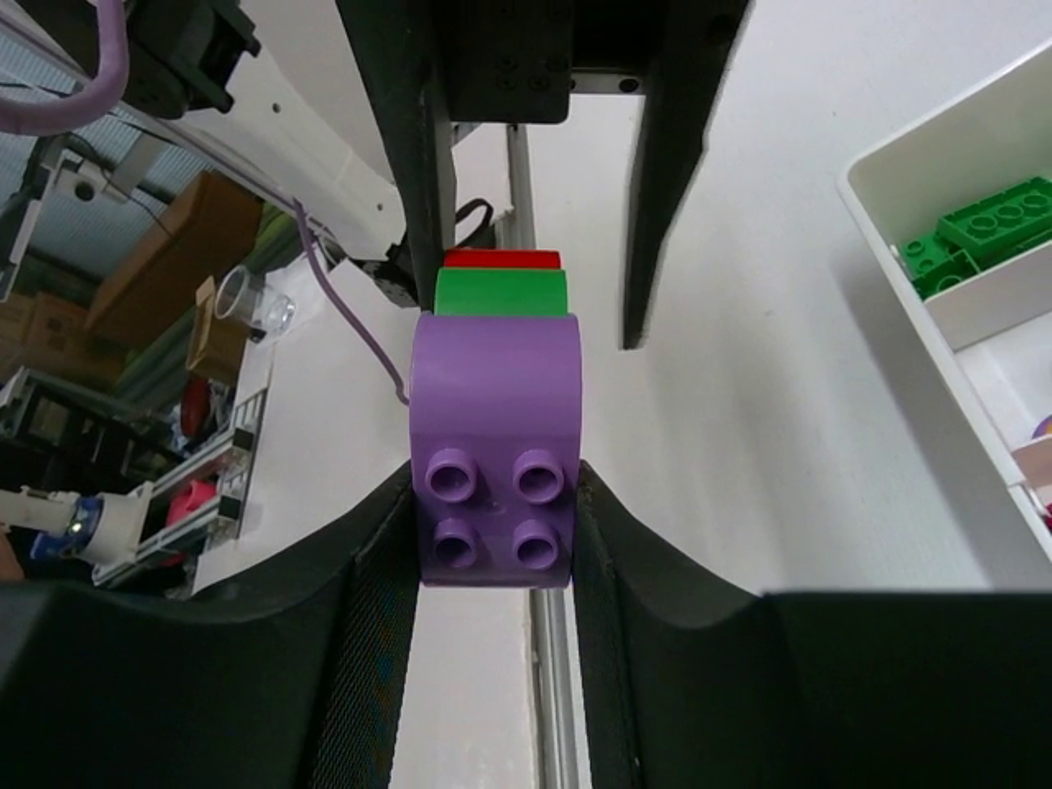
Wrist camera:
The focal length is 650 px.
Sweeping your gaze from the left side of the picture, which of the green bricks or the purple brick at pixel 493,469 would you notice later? The green bricks
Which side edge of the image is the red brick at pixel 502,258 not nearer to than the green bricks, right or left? Right
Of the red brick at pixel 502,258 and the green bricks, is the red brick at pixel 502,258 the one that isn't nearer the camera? No
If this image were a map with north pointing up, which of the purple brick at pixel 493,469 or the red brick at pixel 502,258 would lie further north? The red brick
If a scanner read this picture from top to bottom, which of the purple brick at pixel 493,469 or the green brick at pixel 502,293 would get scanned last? The purple brick
